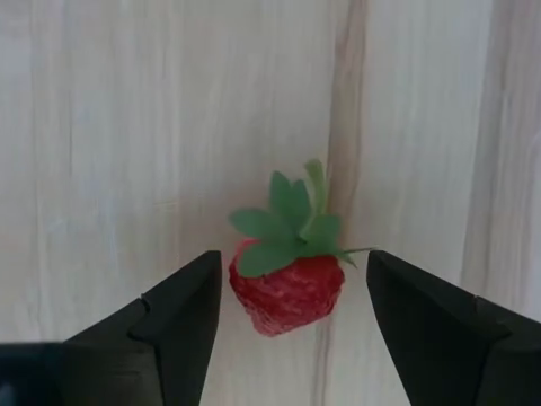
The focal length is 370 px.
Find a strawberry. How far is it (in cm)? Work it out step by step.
Position in the image: (284, 276)
Endpoints: (268, 206), (316, 320)
Span in the image = √((316 − 268)² + (320 − 206)²) = 124 px
True span ≈ 3.8 cm
Distance from the camera = focal length × true span ÷ span in the image = 370 × 3.8 ÷ 124 = 11.3 cm
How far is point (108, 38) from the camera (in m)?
0.111
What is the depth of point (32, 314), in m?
0.122
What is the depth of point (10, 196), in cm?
11.7
